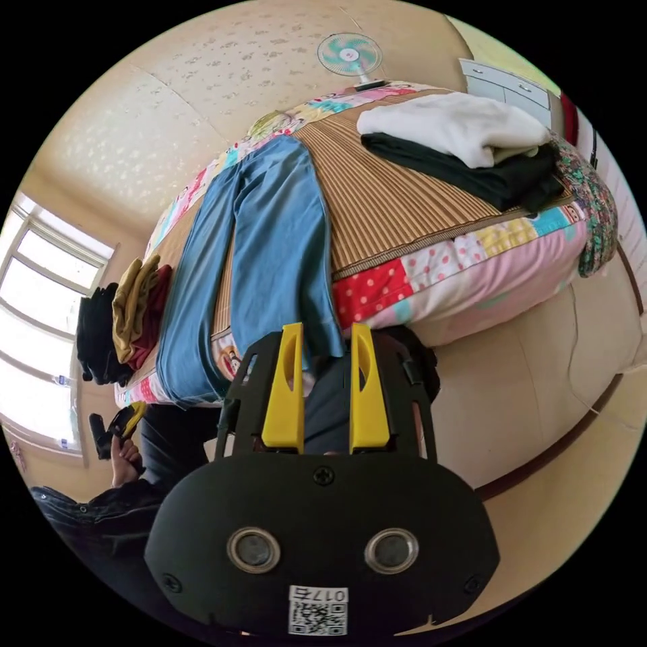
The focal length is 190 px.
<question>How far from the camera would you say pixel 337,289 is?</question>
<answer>about 0.220 m</answer>
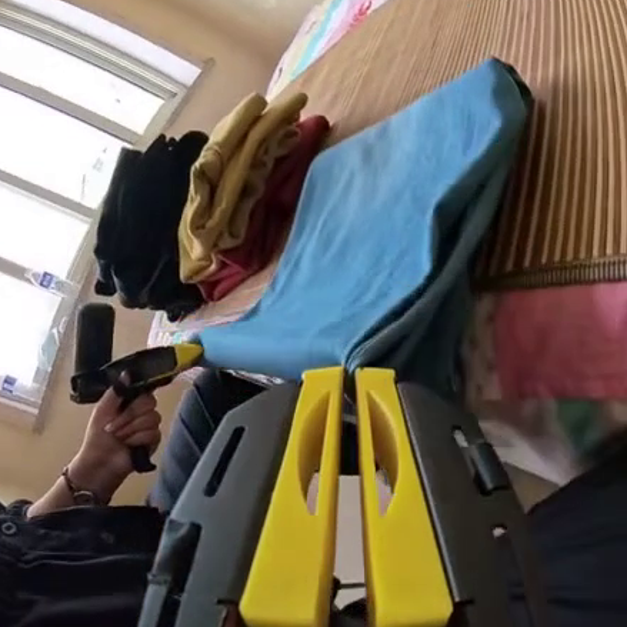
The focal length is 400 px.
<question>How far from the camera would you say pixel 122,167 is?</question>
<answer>about 0.765 m</answer>
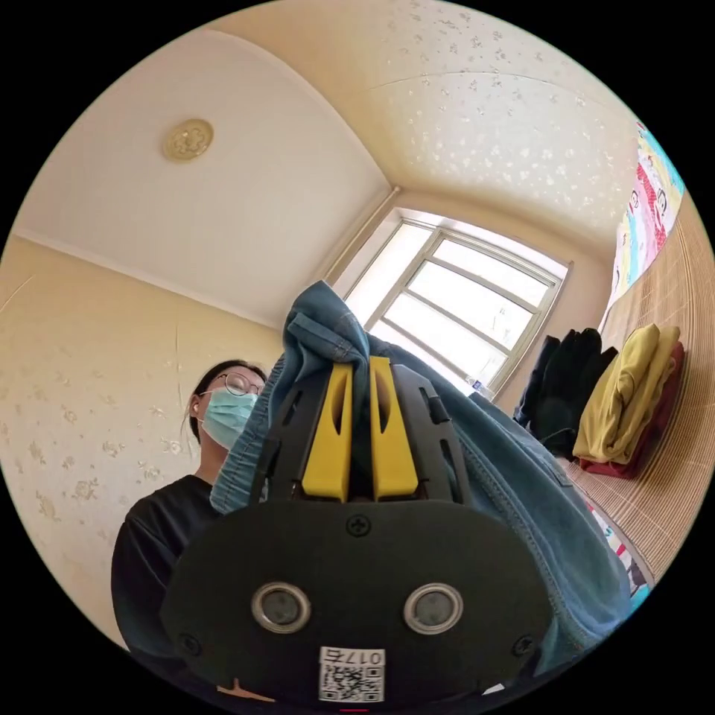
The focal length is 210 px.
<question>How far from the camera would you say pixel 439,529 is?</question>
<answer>about 0.042 m</answer>
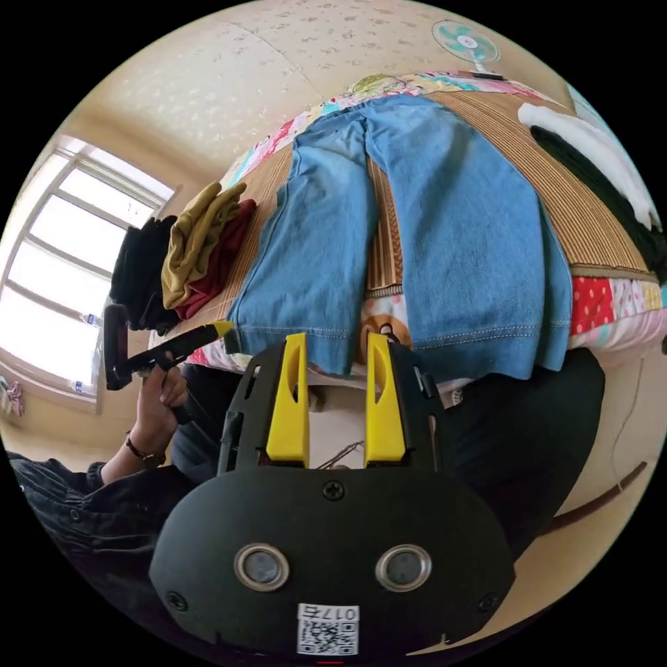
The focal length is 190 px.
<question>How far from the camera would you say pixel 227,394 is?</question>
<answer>about 0.411 m</answer>
